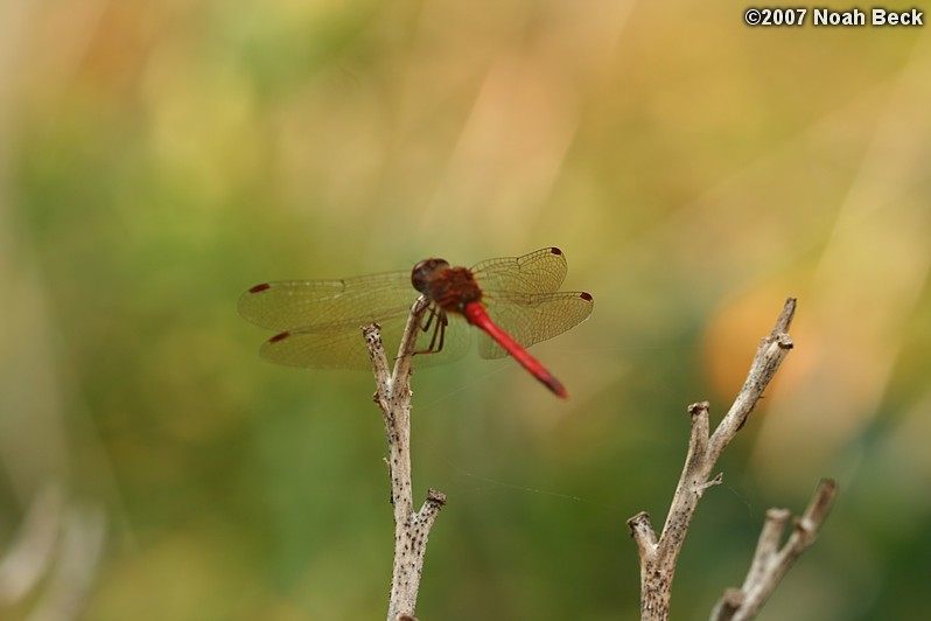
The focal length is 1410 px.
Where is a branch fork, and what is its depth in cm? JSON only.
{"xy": [702, 480], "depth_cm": 21.0}
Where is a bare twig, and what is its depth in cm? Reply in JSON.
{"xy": [400, 465], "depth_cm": 22.1}
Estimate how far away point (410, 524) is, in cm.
21.7
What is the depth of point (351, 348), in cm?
32.2
